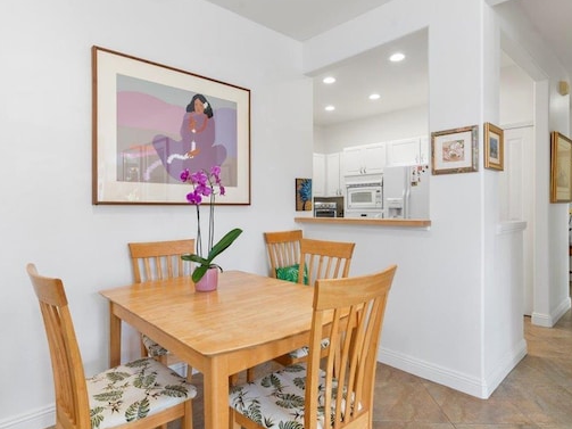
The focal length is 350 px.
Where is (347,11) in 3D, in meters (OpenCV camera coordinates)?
(0.48, -1.60, 2.77)

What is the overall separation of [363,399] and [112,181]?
5.76ft

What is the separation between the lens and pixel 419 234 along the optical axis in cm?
248

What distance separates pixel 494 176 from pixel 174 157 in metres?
2.12

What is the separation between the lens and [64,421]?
1.25 meters

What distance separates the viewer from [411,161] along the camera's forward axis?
5009 mm

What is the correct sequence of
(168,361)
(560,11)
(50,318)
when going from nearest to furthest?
1. (50,318)
2. (168,361)
3. (560,11)

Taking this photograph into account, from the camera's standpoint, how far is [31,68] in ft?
5.90

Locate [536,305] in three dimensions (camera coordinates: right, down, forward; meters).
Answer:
(2.46, 0.89, 3.56)

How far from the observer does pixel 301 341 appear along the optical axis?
1284mm

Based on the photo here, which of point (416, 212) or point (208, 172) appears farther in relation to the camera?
point (416, 212)

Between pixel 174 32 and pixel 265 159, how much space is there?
1.15m

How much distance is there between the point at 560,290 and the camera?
12.5 ft

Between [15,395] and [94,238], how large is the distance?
87 centimetres

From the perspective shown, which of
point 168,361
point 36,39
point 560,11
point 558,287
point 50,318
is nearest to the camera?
point 50,318

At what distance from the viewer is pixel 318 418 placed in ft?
3.89

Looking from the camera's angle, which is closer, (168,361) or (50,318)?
(50,318)

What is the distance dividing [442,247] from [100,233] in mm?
2154

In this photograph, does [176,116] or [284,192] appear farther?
[284,192]

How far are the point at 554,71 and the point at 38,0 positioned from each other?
14.4 ft

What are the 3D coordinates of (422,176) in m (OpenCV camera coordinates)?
(1.63, -0.45, 4.27)

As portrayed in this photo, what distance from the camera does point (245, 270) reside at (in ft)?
9.23

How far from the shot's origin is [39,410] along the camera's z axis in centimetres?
184
